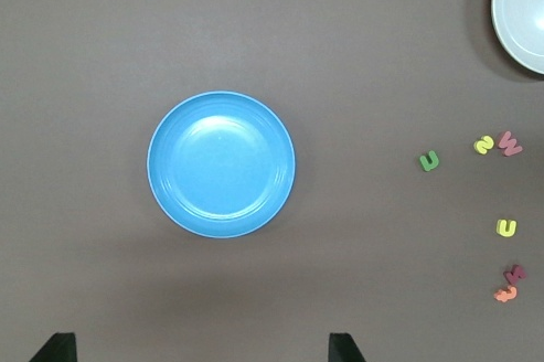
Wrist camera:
The image puts the blue plate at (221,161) at a depth of fifty-nine centimetres.
To point straight at the blue plate, the robot's hand shifts in its camera picture up.
